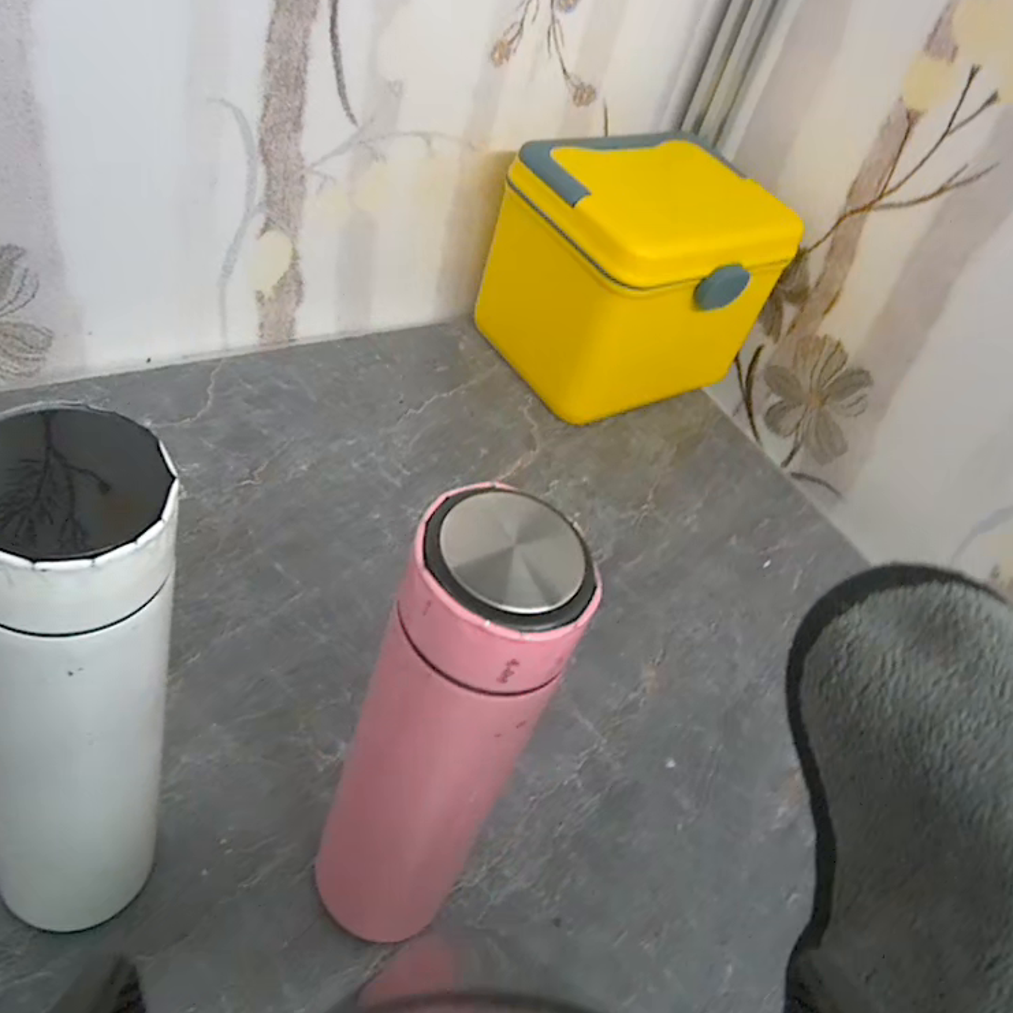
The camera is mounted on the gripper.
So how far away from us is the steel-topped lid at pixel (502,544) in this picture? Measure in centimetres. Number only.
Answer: 29.8
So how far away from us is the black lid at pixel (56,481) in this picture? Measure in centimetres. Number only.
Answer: 26.3
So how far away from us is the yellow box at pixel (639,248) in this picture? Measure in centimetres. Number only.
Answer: 63.9
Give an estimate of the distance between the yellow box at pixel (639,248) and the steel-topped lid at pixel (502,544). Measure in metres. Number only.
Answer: 0.398
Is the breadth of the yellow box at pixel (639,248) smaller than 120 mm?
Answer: Nope
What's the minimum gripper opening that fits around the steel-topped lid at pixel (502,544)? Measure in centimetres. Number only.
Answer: 5.8
